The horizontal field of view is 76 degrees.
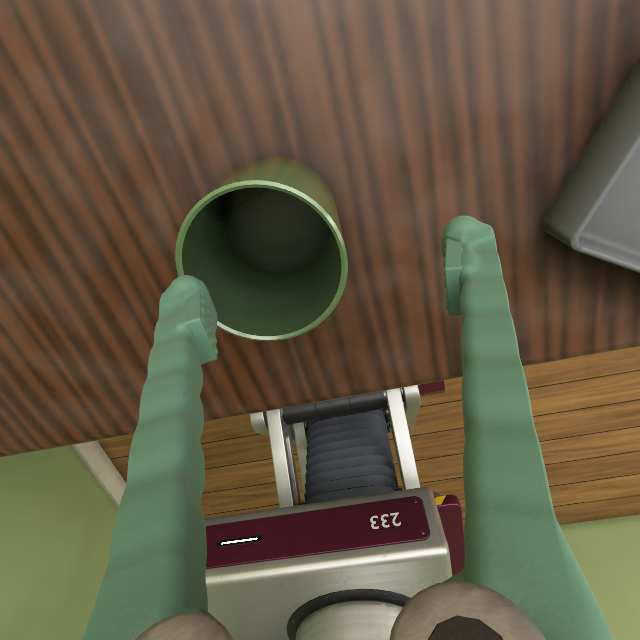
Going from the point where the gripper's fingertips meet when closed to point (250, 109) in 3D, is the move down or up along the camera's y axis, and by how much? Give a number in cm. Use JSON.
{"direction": "up", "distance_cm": 10.4}

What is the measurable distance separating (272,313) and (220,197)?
0.076m

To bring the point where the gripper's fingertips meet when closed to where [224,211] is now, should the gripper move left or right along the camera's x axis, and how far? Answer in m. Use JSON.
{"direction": "left", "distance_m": 0.063}

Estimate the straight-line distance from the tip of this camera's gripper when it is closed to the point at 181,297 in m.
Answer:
0.058

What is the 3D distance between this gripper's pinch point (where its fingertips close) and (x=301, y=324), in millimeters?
50

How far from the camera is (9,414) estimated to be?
0.358 metres

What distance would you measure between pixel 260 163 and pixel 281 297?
0.077 m

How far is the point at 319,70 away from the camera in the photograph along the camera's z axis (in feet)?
0.757

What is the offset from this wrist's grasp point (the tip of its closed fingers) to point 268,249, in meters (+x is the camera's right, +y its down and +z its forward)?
(-0.036, -0.028, 0.105)

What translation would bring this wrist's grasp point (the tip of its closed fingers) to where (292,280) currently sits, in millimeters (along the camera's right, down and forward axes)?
(-20, -6, 97)

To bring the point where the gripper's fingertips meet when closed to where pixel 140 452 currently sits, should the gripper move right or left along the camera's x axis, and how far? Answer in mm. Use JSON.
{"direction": "left", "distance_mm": 40}

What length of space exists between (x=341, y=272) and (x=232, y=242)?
0.108 m

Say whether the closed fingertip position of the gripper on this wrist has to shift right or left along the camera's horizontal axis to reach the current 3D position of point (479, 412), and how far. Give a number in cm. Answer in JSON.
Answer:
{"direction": "right", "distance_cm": 2.9}

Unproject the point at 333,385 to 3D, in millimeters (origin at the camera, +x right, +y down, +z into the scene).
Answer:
(11, 55, 342)

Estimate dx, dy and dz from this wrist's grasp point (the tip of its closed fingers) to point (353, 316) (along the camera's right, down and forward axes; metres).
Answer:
(0.024, 0.017, 0.137)

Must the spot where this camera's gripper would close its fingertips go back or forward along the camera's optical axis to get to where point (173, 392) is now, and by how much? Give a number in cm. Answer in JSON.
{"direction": "back", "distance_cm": 6.7}

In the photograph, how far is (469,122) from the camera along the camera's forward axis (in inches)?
9.60

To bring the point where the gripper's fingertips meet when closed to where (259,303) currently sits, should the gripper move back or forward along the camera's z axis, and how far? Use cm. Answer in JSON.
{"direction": "forward", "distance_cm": 7.1}

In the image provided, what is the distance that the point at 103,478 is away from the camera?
1.587m

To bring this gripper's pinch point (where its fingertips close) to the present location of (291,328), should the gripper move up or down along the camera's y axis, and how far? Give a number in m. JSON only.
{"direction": "down", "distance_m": 0.024}
